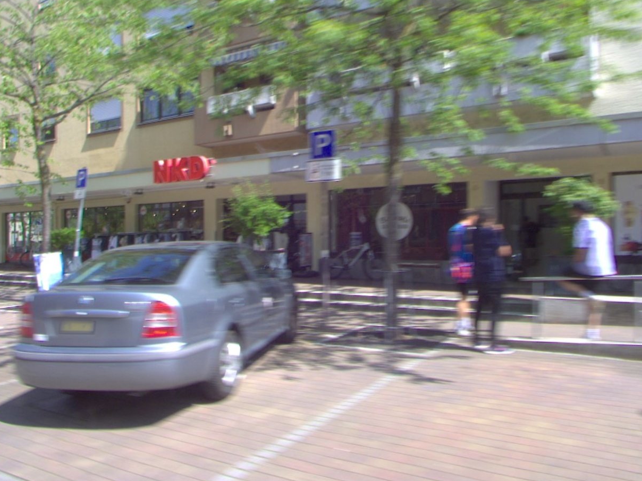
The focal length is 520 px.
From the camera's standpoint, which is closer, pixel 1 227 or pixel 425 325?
pixel 425 325

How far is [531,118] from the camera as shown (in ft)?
38.4

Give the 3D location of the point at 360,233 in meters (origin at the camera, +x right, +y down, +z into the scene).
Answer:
(1.07, -0.17, 14.22)

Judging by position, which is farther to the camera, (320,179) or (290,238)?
(290,238)

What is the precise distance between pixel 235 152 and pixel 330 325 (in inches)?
361

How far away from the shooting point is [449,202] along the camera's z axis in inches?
518

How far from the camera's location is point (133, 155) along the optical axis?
18740 millimetres

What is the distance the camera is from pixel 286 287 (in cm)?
686

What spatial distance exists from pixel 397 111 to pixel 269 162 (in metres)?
6.22

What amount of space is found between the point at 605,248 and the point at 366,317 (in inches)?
164

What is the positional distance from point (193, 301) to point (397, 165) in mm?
3980

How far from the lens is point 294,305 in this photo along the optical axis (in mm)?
7449

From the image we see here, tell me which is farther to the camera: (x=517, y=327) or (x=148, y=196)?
(x=148, y=196)

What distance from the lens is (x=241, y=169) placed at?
44.0 ft

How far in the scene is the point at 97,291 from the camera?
4110 mm

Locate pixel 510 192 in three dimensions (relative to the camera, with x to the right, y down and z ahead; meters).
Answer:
(5.45, -1.33, 15.03)

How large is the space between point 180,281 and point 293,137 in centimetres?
1118

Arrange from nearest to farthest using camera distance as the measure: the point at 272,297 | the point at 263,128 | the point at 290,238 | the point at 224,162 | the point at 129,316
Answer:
the point at 129,316, the point at 272,297, the point at 224,162, the point at 263,128, the point at 290,238

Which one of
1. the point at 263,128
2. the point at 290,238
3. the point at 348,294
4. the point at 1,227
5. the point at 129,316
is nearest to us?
the point at 129,316

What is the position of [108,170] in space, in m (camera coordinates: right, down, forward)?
(-7.98, -2.52, 19.49)

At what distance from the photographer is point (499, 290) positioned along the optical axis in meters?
6.30

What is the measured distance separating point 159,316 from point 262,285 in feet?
6.88

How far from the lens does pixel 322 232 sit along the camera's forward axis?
14.6 meters
